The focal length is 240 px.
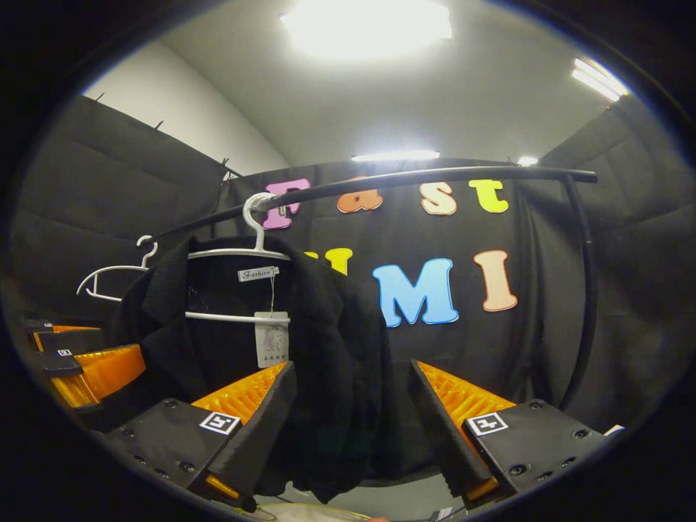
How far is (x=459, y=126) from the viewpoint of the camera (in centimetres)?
201.9

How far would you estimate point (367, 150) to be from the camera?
2.656 meters

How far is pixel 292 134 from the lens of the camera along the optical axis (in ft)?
7.716

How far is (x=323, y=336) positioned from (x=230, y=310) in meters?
0.131

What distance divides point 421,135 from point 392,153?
0.468 m

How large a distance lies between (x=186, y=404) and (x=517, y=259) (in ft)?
3.725

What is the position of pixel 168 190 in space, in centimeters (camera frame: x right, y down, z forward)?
(-101.8, -45.9, 97.2)

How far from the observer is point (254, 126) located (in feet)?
6.924

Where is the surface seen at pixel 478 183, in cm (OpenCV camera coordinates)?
(67.0, -46.4, 101.3)

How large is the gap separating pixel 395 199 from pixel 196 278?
98.4cm

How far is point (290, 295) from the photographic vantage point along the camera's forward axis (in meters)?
0.316

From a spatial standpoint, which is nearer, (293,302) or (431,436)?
(431,436)

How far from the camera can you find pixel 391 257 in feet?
3.248

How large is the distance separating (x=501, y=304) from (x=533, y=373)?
15.47 inches

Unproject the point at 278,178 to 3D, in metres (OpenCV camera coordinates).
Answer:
(-0.422, -0.568, 1.295)

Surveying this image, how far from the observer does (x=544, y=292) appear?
698mm

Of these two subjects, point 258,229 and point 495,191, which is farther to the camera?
point 495,191

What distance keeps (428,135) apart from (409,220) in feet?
6.714

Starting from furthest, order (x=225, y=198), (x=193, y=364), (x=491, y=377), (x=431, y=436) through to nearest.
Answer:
1. (x=225, y=198)
2. (x=491, y=377)
3. (x=193, y=364)
4. (x=431, y=436)

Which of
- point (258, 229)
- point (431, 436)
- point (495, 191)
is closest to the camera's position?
point (431, 436)

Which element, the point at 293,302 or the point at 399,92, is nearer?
the point at 293,302

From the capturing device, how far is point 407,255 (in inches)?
38.41

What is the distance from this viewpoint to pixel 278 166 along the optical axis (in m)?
2.685
